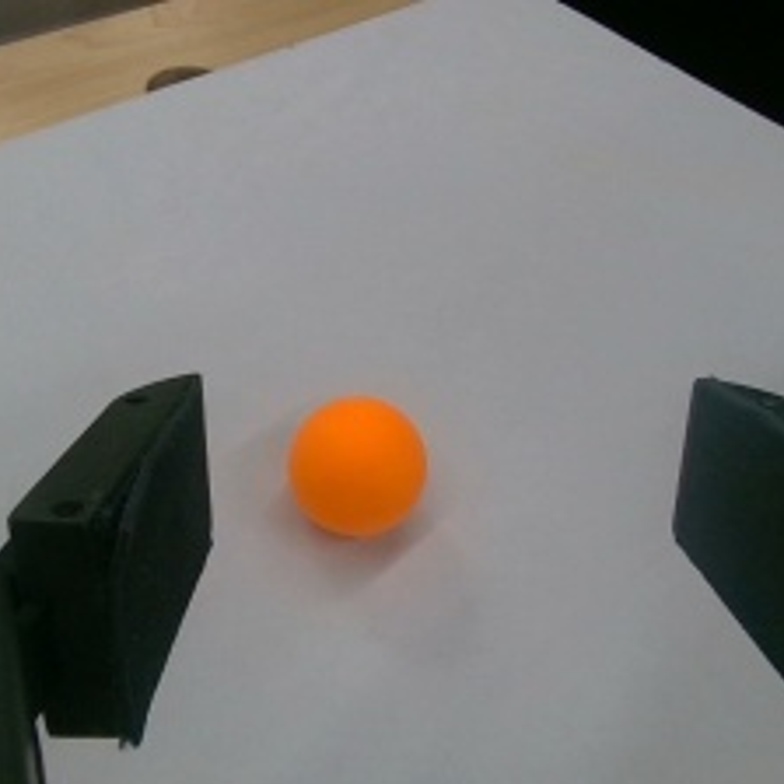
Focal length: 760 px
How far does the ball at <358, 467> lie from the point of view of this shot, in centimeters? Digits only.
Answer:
20.6
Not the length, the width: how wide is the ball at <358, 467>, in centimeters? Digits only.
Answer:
3.8
